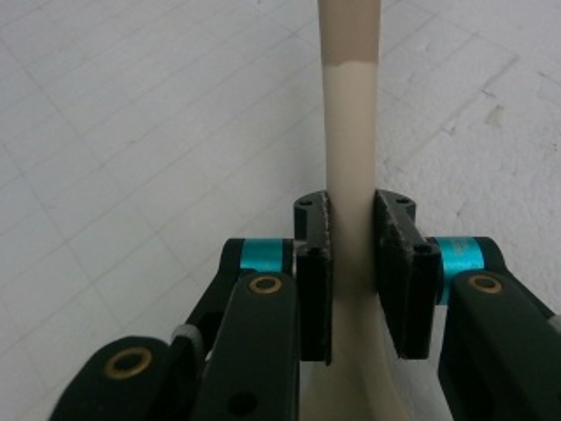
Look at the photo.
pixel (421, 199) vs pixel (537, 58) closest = pixel (421, 199)
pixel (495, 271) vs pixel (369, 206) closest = pixel (495, 271)
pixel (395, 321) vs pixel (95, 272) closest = pixel (395, 321)
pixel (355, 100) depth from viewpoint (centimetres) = 8.8
